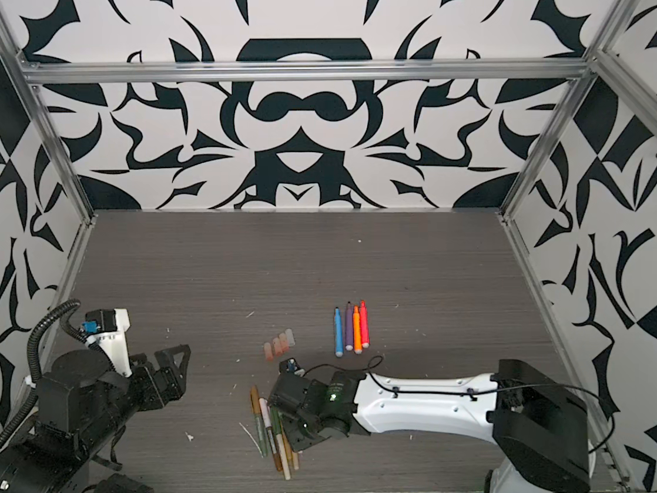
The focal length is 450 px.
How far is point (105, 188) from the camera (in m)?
1.213
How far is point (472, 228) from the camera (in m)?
1.221
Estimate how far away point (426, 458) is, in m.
0.832
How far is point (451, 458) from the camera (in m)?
0.830
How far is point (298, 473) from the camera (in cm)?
81.0
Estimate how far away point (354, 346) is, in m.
0.963
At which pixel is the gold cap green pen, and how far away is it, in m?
(264, 448), 0.832 m
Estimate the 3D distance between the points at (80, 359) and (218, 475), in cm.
44.7
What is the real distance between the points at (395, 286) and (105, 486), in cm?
73.1
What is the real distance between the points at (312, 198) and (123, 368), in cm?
80.0
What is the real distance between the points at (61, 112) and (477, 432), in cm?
104.6
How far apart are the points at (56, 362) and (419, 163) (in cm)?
97.9
